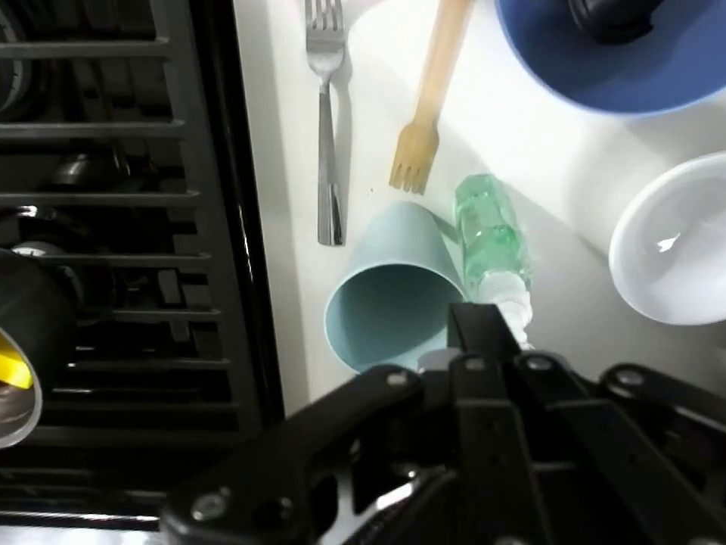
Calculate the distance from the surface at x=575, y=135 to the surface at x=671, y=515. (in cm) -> 36.0 cm
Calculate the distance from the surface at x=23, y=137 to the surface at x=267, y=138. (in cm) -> 16.6 cm
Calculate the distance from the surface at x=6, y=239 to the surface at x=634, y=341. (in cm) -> 54.9 cm
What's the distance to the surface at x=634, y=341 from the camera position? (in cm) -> Close to 47.5 cm.
